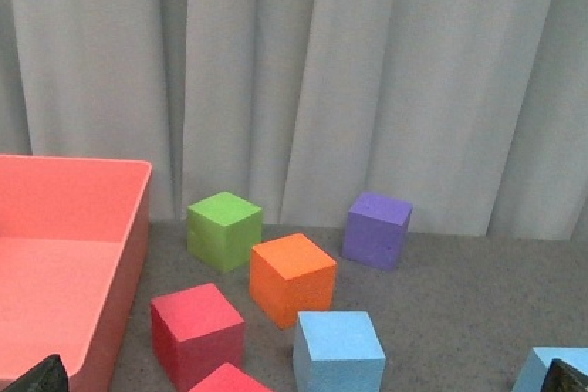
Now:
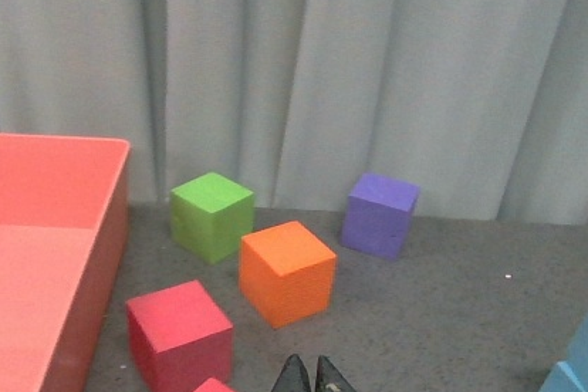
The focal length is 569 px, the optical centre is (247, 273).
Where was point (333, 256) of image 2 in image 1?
[333, 263]
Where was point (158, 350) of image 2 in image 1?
[180, 339]
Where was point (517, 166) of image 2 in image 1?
[504, 186]
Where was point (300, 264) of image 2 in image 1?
[304, 270]
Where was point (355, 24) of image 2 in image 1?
[352, 60]
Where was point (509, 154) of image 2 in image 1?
[495, 174]
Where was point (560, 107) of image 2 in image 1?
[540, 132]
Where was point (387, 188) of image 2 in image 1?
[383, 205]
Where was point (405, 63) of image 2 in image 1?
[398, 93]
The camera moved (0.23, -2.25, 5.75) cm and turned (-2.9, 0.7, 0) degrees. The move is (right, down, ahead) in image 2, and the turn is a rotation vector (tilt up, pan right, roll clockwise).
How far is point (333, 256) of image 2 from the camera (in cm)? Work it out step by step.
Match in image 1: (333, 263)
Lens distortion: small
Corrected for the turn = (333, 263) rotated by (2.9, -0.7, 0) degrees = (326, 234)
Shift in y = 234 - 256 = -22 px
Pixels from centre = 234 - 273 = -39 px
Depth = (focal length * move down - pixels from centre * move ahead) / shift = (569 * (-2.25) - (-39) * 5.75) / (-22) = (-1280.25 - (-224.25)) / (-22) = -1056 / (-22) = 48.0 cm
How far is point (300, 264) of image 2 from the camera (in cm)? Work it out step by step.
Match in image 1: (304, 270)
Lens distortion: small
Corrected for the turn = (304, 270) rotated by (2.9, -0.7, 0) degrees = (297, 241)
Shift in y = 241 - 264 = -23 px
Pixels from centre = 241 - 273 = -32 px
Depth = (focal length * move down - pixels from centre * move ahead) / shift = (569 * (-2.25) - (-32) * 5.75) / (-23) = (-1280.25 - (-184)) / (-23) = -1096.25 / (-23) = 47.7 cm
